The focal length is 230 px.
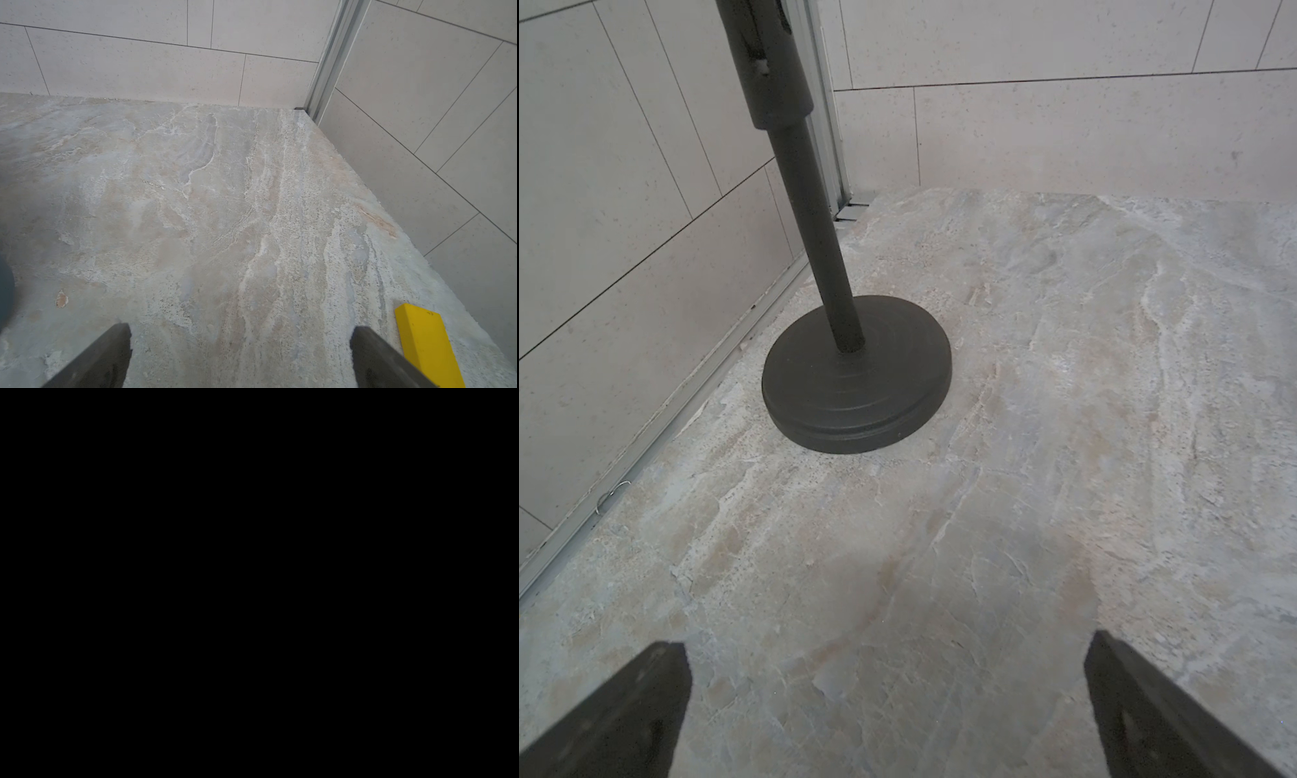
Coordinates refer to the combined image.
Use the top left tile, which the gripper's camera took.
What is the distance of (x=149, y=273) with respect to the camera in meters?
0.18

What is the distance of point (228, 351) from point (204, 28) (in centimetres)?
39.9

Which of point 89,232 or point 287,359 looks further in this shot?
point 89,232

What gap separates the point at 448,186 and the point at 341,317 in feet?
0.67

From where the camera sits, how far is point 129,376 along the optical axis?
0.441 feet

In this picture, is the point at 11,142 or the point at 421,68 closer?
the point at 11,142

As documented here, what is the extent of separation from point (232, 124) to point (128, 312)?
0.30m

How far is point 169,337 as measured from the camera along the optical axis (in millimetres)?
154

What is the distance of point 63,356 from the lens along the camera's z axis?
0.13m

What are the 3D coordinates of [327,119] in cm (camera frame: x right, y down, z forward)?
(13.0, -13.1, 46.4)

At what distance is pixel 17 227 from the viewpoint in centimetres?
18.2

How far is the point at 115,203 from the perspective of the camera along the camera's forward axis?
8.71 inches

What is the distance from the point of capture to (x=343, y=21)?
0.40 meters

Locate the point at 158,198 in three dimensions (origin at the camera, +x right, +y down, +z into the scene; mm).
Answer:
(-107, 5, 238)

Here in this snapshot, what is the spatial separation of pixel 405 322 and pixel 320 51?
1.349 ft

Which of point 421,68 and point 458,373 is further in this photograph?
point 421,68

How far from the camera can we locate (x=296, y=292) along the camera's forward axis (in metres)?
0.20

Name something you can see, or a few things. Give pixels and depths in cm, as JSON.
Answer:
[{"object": "yellow block", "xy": [426, 341], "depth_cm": 18.4}]
